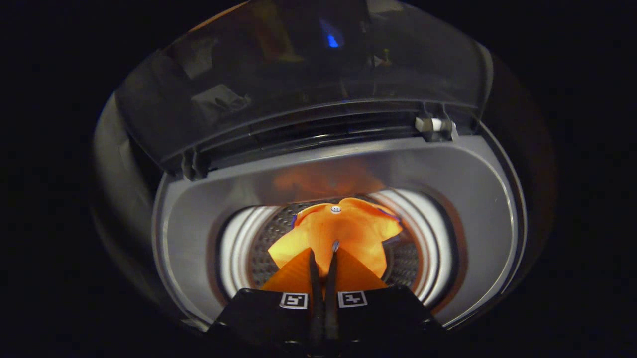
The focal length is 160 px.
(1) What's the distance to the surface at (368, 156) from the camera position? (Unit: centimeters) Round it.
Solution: around 11 cm
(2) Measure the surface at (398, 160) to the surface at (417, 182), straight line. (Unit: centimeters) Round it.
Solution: around 4 cm
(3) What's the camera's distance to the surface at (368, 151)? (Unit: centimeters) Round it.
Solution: around 11 cm
